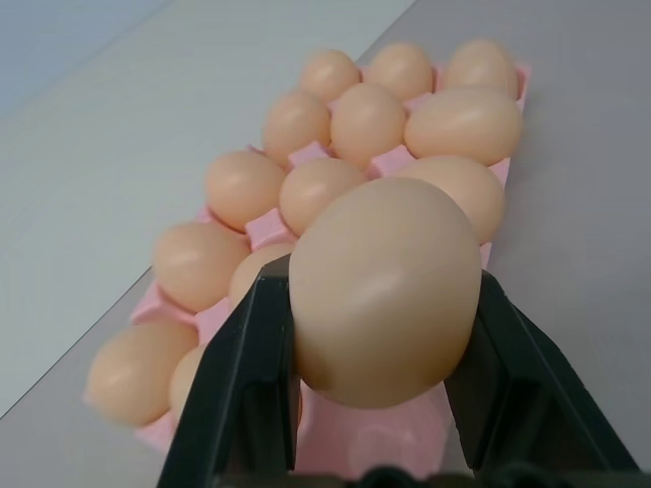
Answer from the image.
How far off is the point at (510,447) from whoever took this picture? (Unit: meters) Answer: 0.066m
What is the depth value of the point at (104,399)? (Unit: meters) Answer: 0.144m
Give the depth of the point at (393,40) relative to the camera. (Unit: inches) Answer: 12.6in
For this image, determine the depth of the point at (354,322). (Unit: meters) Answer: 0.066m
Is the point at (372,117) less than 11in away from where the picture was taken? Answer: Yes
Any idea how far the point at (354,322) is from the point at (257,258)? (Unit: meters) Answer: 0.089m
